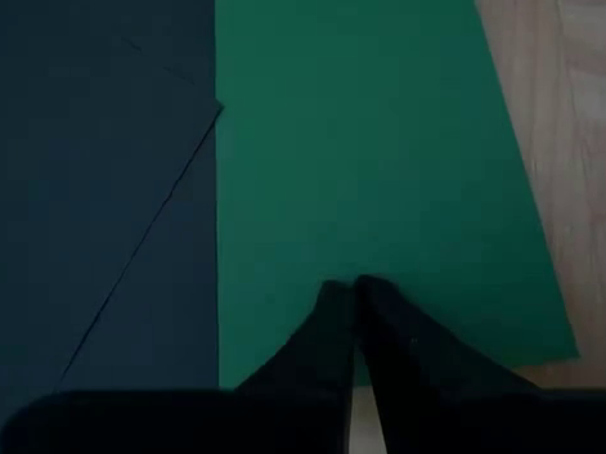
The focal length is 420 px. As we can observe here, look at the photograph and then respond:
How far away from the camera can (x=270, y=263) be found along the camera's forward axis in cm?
11.3

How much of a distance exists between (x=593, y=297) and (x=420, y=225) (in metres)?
0.047

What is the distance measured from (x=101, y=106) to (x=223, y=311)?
0.069 m

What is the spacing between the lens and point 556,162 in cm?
10.7

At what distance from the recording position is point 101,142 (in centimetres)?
12.1

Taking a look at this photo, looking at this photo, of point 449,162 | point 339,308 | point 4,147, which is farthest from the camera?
point 4,147

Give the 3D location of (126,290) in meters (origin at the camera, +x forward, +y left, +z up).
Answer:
(0.118, 0.049, -0.018)

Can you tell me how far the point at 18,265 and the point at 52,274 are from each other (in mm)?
14

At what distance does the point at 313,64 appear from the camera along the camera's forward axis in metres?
0.115

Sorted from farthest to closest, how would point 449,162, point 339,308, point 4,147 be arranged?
point 4,147 > point 449,162 > point 339,308

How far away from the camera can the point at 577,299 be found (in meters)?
0.103

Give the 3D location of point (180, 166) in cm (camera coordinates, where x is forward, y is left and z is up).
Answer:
(11.5, 3.3, 1.6)

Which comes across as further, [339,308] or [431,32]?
[431,32]

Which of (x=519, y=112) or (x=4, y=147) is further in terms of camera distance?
(x=4, y=147)

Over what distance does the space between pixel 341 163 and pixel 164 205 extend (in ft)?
0.163

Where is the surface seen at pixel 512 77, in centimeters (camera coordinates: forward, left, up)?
(11.0, -5.7, 4.0)

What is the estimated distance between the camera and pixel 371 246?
10.9 cm

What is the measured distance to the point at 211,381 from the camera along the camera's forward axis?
0.112m

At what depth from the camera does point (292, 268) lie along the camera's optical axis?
0.112m

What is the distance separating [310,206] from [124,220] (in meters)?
0.052

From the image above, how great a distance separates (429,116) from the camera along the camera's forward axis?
109mm

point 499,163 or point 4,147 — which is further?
point 4,147

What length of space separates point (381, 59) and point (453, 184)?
3.9 centimetres
